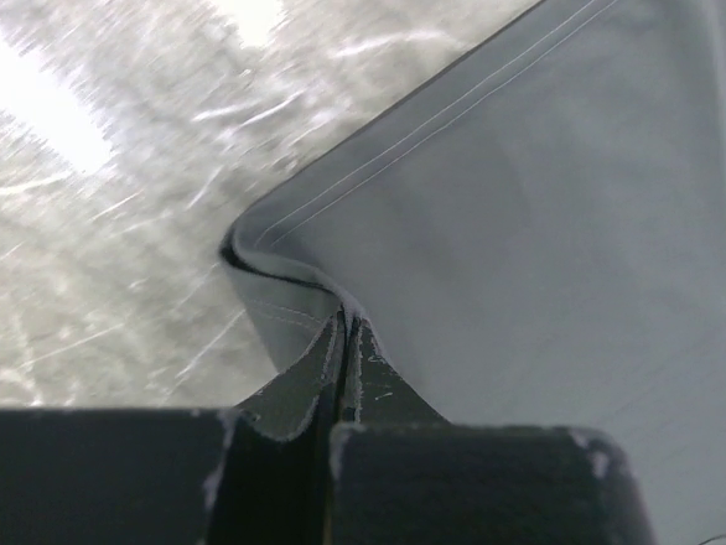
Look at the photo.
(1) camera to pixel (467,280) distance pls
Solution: about 0.242 meters
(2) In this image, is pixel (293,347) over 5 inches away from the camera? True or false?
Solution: true
